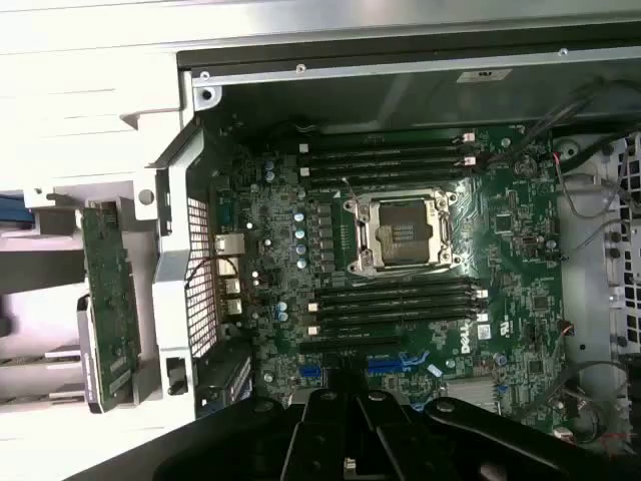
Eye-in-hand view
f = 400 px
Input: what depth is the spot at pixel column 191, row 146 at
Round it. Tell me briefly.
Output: Around 22 centimeters.
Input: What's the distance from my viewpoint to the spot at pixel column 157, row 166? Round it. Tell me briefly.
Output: Close to 22 centimeters.
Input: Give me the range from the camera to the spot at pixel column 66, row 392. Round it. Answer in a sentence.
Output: That's 35 centimeters.
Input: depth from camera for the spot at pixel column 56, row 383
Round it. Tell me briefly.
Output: Estimated at 36 centimeters.
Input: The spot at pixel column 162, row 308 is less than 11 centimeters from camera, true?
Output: no
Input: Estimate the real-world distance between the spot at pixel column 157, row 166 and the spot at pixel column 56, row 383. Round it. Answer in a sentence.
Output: The distance is about 27 centimeters.
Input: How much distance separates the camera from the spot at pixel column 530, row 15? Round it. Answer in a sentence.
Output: I'd say 21 centimeters.
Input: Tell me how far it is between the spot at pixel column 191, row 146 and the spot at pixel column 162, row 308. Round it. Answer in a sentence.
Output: They're about 9 centimeters apart.
